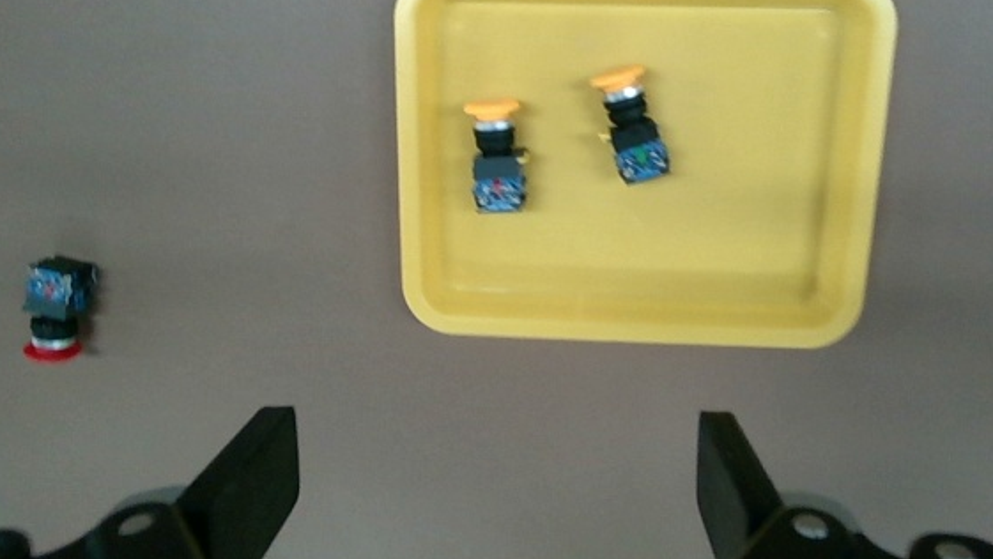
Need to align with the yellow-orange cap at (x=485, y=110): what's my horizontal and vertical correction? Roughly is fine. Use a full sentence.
Getting the TCP in line with the yellow-orange cap at (x=485, y=110) takes 31 mm to the left and 71 mm up.
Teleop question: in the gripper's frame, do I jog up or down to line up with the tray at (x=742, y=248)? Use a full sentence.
In the gripper's own frame, the vertical direction toward the tray at (x=742, y=248) is down.
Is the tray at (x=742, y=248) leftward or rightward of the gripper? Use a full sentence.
To line up with the tray at (x=742, y=248), the gripper must shift right.
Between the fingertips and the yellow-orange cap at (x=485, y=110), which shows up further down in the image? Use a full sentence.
In the image, the fingertips appear further down.
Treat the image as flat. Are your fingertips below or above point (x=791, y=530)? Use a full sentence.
In the image, the fingertips are above point (x=791, y=530).
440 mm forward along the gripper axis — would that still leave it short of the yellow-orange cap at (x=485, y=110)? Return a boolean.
False
